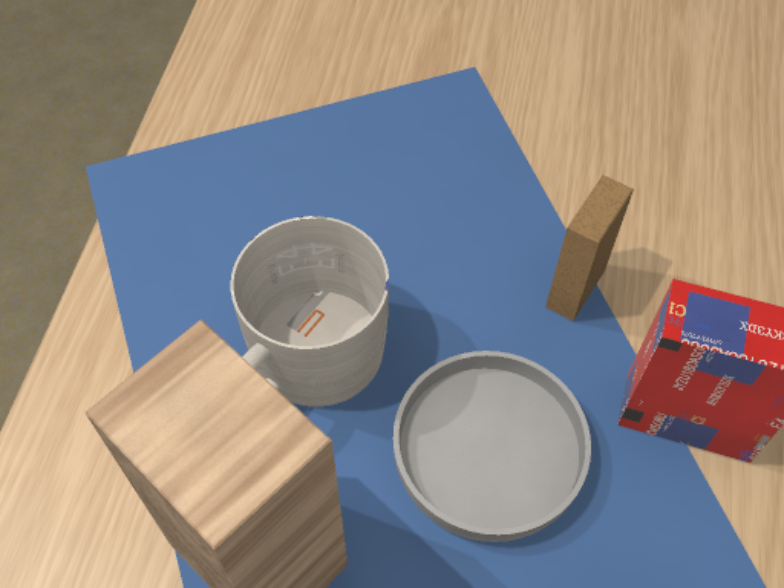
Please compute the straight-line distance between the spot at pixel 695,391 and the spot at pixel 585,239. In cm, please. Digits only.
9.5

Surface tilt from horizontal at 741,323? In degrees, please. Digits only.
0

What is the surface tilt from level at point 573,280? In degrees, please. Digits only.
90

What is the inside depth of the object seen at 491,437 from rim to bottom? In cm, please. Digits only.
1.4

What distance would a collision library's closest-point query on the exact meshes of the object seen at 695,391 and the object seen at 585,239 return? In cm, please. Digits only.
4.4

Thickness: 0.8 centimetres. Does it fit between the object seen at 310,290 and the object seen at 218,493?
yes

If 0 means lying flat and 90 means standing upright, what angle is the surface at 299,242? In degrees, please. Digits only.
89

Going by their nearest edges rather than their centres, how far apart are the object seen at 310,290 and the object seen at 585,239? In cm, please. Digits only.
9.7

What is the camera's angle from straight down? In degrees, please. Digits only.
32

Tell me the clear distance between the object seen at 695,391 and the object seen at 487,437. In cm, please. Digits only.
2.2

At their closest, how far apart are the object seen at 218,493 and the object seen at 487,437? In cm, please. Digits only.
4.6

